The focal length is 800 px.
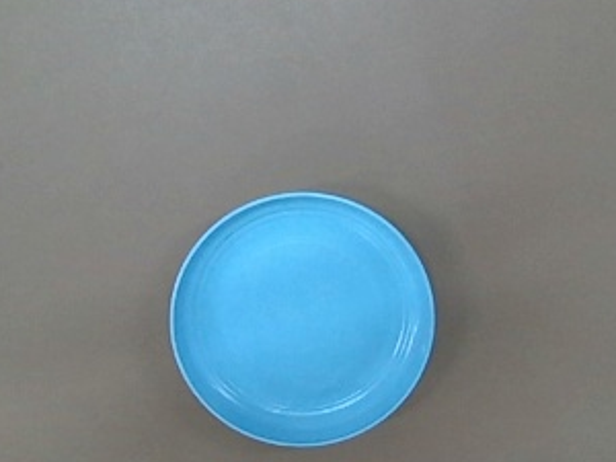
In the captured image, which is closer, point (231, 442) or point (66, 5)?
point (66, 5)

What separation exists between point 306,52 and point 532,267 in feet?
0.78

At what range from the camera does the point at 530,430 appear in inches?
25.12

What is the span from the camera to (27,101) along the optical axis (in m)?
0.58

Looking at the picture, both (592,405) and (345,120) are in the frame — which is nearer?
(345,120)

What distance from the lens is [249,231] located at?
60.0 cm

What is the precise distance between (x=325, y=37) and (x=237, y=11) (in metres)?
0.07

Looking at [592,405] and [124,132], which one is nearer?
[124,132]

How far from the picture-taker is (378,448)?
639 mm

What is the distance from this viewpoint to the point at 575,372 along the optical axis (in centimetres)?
63.0

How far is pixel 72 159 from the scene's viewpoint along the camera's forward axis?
0.59 meters

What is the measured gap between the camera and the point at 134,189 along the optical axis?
1.965 feet

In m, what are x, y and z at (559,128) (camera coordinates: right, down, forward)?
(0.188, -0.077, 0.596)

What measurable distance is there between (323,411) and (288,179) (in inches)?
7.23

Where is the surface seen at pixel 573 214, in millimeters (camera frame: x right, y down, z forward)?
(203, -12, 608)

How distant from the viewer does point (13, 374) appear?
623 mm

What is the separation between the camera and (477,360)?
2.059ft

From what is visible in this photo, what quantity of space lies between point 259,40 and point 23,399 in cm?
33.4

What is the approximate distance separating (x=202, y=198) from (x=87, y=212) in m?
0.09

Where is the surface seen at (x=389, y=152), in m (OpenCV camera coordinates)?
(0.061, -0.058, 0.598)

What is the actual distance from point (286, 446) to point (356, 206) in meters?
0.21
